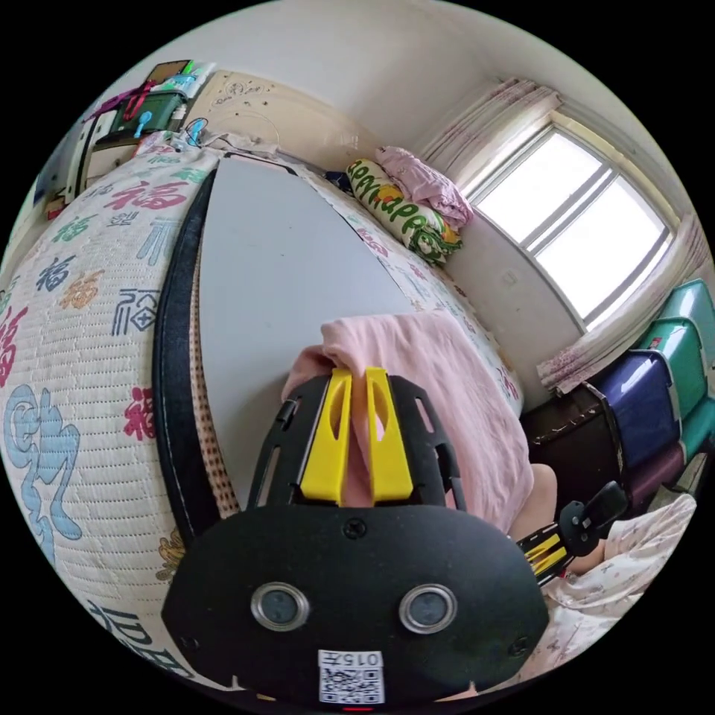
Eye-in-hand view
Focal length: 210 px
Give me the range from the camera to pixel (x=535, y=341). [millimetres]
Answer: around 1321 mm
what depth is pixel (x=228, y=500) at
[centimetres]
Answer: around 14.8 cm
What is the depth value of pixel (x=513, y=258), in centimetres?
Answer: around 135.6 cm
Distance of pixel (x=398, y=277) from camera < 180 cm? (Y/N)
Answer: Y
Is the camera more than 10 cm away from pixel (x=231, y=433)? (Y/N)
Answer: Y
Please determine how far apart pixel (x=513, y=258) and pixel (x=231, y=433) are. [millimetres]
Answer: around 2095 mm
